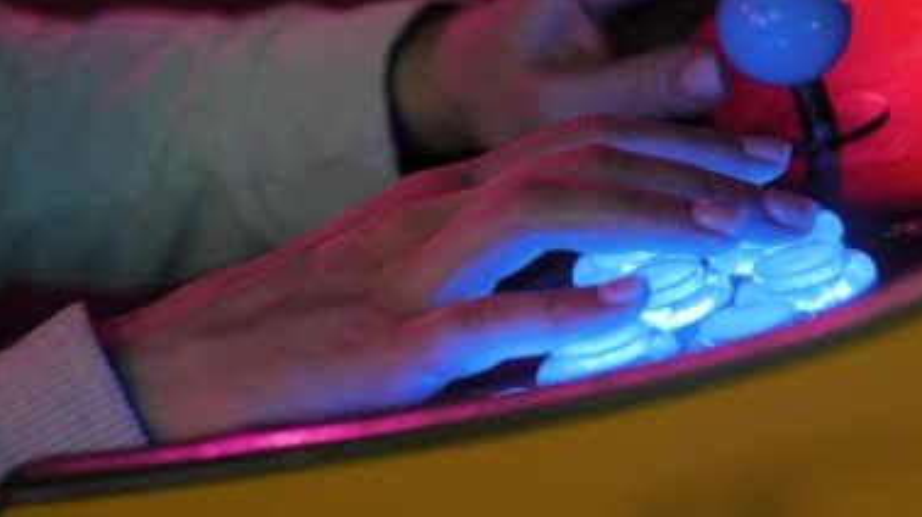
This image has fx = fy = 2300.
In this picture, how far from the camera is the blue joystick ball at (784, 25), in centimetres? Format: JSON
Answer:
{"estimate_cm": 60.6}
